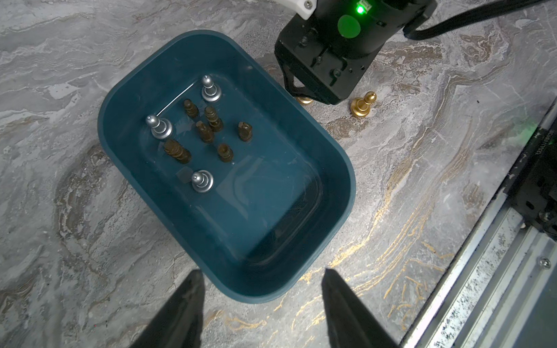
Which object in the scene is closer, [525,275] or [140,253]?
[140,253]

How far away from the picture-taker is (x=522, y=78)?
333 mm

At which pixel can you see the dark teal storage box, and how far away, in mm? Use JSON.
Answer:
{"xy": [261, 208], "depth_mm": 267}

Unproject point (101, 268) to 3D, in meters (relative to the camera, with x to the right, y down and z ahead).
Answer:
(-0.192, 0.095, 0.243)

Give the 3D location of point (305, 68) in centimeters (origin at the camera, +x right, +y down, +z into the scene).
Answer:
(2.0, -7.6, 17.0)

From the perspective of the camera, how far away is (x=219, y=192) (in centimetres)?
26.4

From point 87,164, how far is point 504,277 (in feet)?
1.637

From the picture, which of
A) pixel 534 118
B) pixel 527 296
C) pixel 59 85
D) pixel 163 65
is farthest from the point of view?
pixel 534 118

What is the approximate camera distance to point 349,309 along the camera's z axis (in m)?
0.078

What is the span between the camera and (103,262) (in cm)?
24.4

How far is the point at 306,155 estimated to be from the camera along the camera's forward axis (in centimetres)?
27.8

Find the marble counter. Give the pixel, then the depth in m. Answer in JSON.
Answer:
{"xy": [32, 208], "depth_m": 0.243}

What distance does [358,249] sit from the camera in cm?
27.6

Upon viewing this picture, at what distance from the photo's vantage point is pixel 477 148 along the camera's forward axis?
31.0 centimetres

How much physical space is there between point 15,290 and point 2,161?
0.448 feet

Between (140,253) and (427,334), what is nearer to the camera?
(140,253)

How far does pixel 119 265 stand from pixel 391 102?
1.237ft

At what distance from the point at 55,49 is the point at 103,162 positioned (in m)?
0.164

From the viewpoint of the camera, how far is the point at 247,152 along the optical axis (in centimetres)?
27.5
